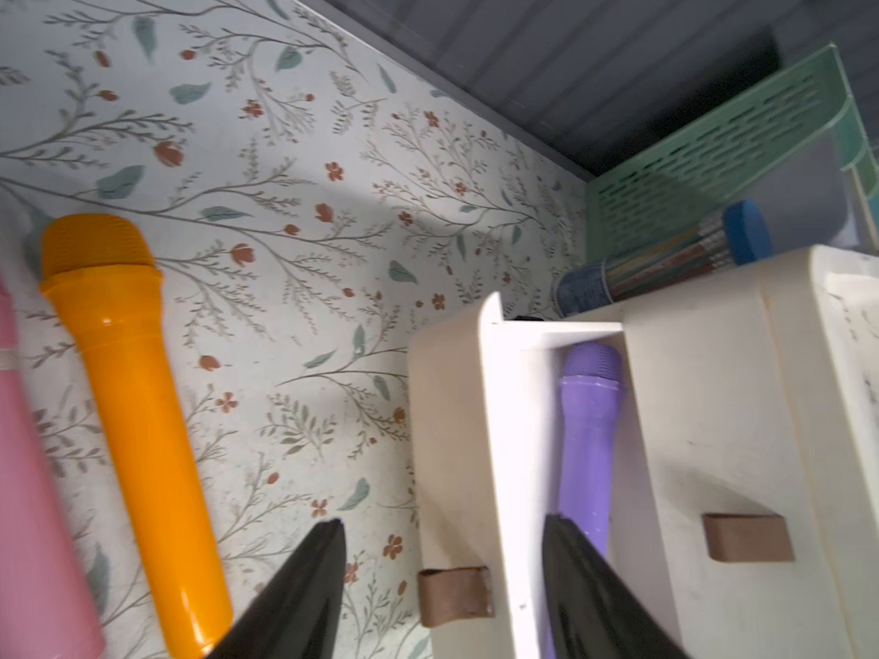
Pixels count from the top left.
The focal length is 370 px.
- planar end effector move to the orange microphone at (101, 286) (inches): left: 6.5, up: 1.0
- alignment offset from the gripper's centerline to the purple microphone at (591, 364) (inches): right: 4.5, down: 2.3
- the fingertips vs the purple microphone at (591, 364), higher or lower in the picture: lower
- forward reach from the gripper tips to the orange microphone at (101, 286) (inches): 4.2
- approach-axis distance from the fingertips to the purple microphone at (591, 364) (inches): 6.7
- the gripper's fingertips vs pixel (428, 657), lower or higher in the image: higher
